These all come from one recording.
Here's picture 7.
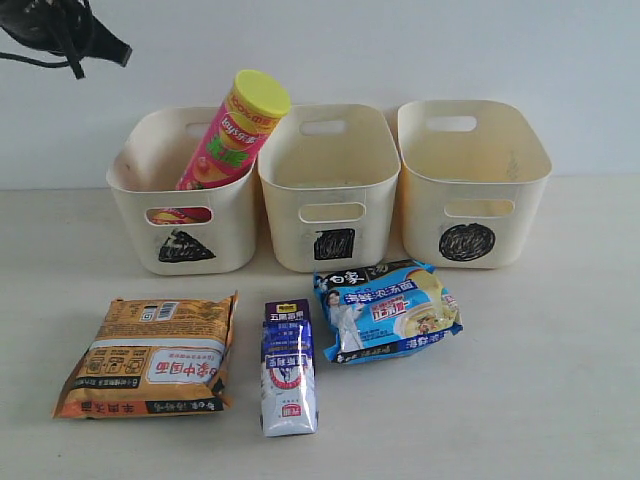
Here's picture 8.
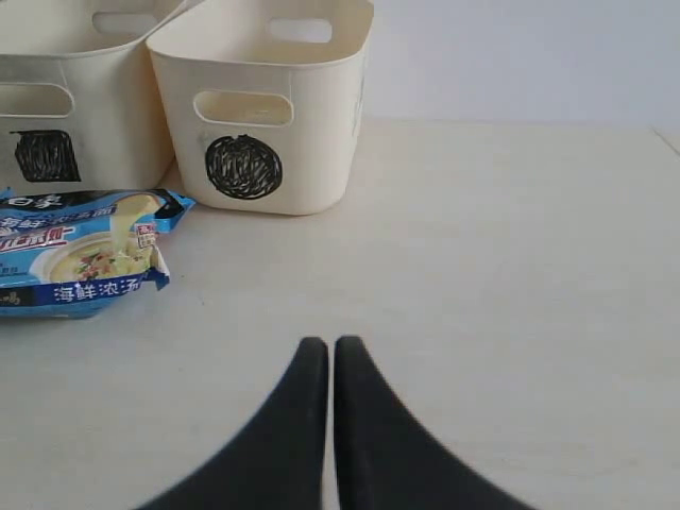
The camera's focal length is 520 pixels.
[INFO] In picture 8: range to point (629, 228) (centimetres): 47
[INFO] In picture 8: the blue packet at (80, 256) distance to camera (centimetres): 35
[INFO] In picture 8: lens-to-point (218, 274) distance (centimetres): 41
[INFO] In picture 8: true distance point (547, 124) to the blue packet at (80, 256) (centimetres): 55
